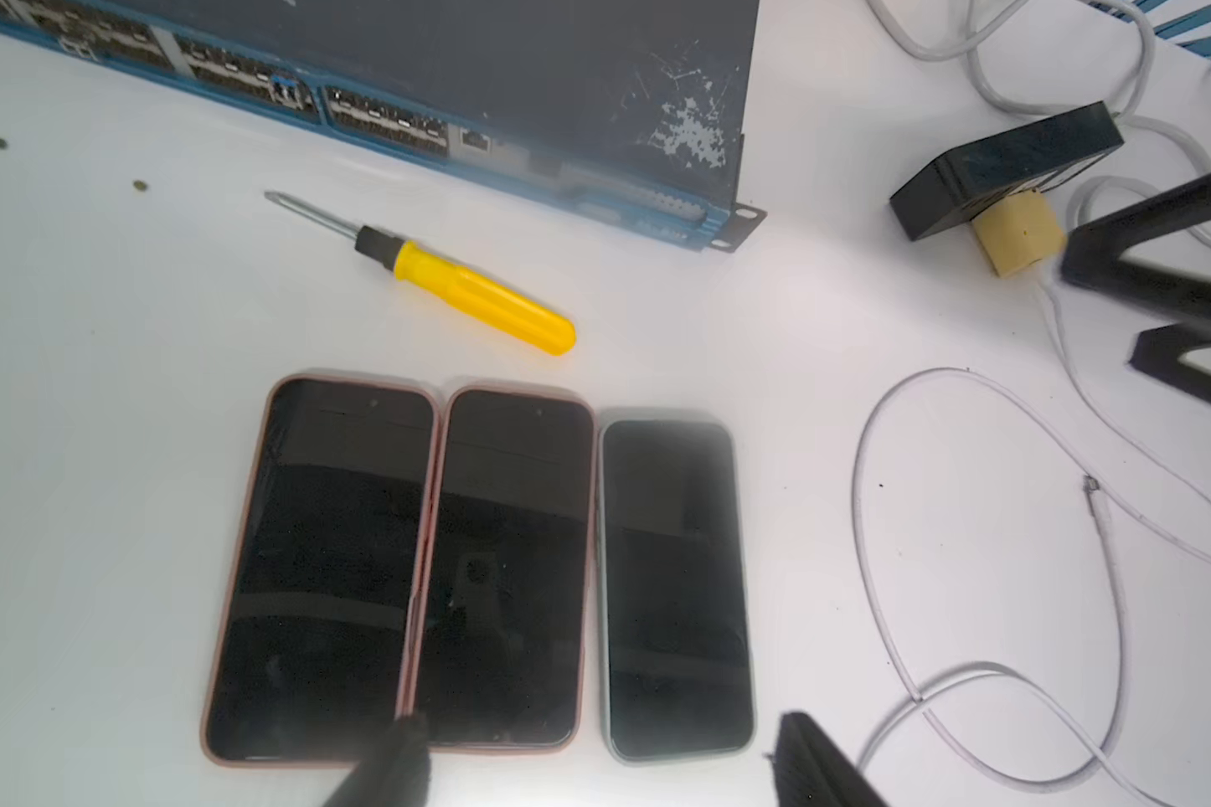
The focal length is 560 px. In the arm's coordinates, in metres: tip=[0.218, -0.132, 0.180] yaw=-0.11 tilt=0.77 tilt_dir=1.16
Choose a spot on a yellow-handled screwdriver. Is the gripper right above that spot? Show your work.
Yellow-handled screwdriver: at (469, 291)
Going straight down, the gripper lands at: (496, 636)
Error right in the picture: about -0.021 m
Error up in the picture: about 0.151 m
Picture right, in the arm's axes = (cos(yaw), sin(yaw)) = (cos(-0.11), sin(-0.11)) = (0.994, -0.110)
Picture up, in the arm's axes = (-sin(yaw), cos(yaw)) = (0.110, 0.994)
Move = error right * picture right + error up * picture up = -0.021 * (0.994, -0.110) + 0.151 * (0.110, 0.994) = (-0.004, 0.152) m
Target = tip + move = (0.218, -0.132) + (-0.004, 0.152) = (0.214, 0.020) m
Distance to move = sqrt((-0.004)^2 + 0.152^2) = 0.152 m
Lined up (within 0.02 m)? 0.152 >= 0.02, so no
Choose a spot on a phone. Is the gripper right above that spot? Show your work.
Phone: at (676, 647)
Going straight down, the gripper lands at: (496, 636)
Error right in the picture: about 0.084 m
Error up in the picture: about -0.006 m
Picture right, in the arm's axes = (cos(yaw), sin(yaw)) = (cos(-0.11), sin(-0.11)) = (0.994, -0.110)
Picture up, in the arm's axes = (-sin(yaw), cos(yaw)) = (0.110, 0.994)
Move = error right * picture right + error up * picture up = 0.084 * (0.994, -0.110) + (-0.006) * (0.110, 0.994) = (0.083, -0.015) m
Target = tip + move = (0.218, -0.132) + (0.083, -0.015) = (0.301, -0.147) m
Distance to move = sqrt(0.083^2 + (-0.015)^2) = 0.084 m
Lined up (within 0.02 m)? 0.084 >= 0.02, so no
